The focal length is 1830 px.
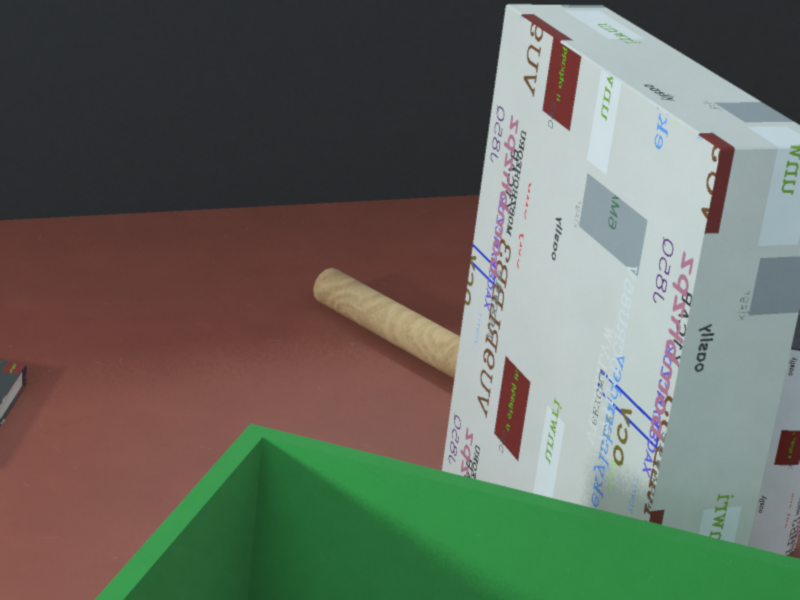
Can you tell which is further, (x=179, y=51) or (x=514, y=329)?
(x=179, y=51)

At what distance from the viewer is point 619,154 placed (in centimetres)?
78.0

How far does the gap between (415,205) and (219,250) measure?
7.68 inches

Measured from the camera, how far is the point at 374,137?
141.5cm

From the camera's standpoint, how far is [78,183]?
1329 mm

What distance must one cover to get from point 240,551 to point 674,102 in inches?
10.01

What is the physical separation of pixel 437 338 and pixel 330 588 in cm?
45.3

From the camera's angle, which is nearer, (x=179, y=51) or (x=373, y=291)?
(x=373, y=291)

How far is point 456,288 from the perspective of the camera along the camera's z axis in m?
1.295

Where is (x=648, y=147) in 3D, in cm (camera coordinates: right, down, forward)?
(10.3, -6.3, 75.7)

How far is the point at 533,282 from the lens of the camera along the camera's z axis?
2.831 feet

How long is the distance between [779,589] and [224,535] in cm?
20.3

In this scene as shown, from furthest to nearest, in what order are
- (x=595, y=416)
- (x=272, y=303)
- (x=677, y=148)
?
1. (x=272, y=303)
2. (x=595, y=416)
3. (x=677, y=148)

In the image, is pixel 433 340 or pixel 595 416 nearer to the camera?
pixel 595 416

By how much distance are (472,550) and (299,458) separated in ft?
0.244

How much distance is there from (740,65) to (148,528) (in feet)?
2.556

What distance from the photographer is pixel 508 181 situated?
883mm

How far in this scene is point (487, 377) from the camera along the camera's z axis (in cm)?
91.7

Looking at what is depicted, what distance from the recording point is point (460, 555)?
27.27 inches

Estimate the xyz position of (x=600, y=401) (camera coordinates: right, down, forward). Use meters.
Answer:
(0.088, 0.045, 0.806)

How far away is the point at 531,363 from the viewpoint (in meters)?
0.869

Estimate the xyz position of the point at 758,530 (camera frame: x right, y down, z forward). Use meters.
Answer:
(0.191, 0.123, 0.978)

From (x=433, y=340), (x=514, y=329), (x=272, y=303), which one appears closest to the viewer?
(x=514, y=329)
